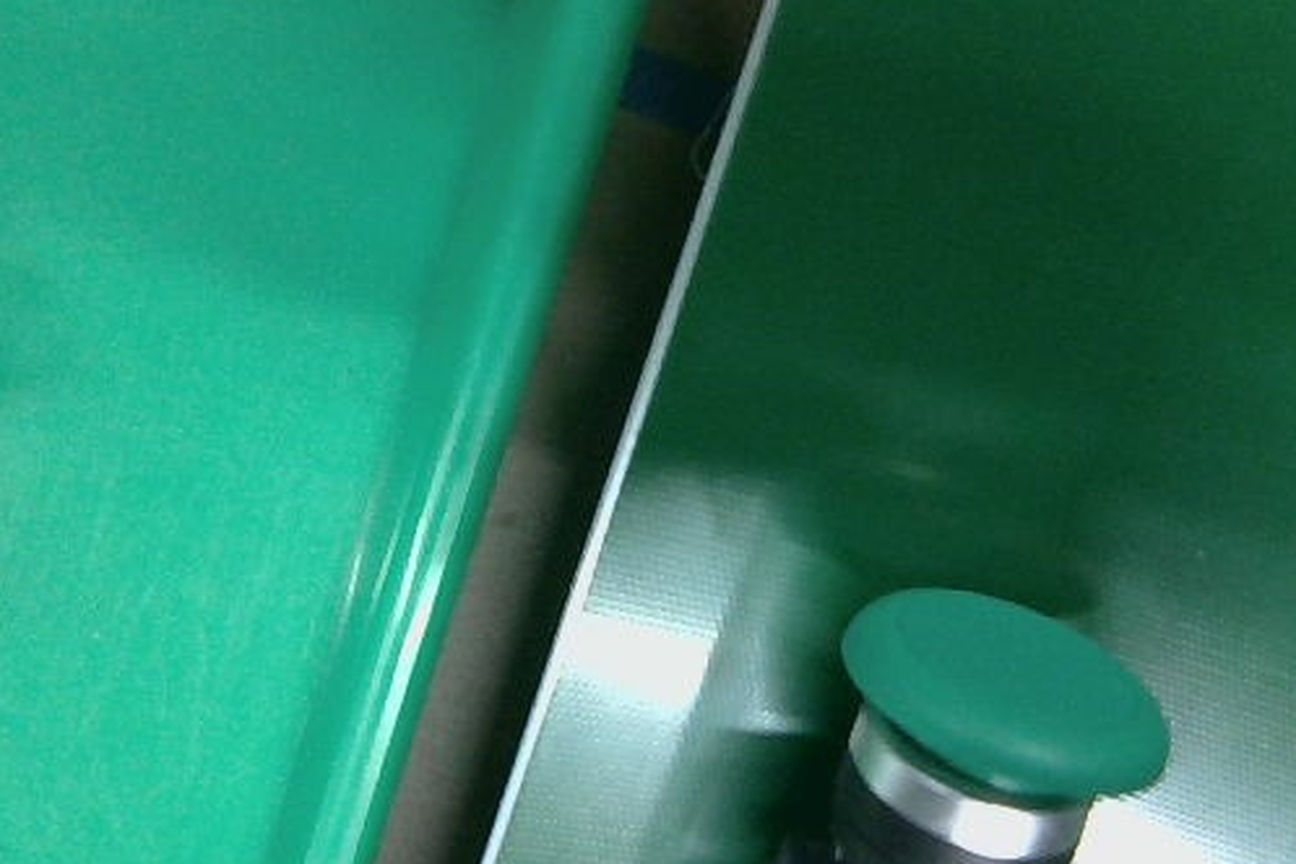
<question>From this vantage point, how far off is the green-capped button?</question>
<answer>Around 0.141 m.</answer>
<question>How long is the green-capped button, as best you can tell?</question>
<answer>Around 0.040 m, longest side.</answer>
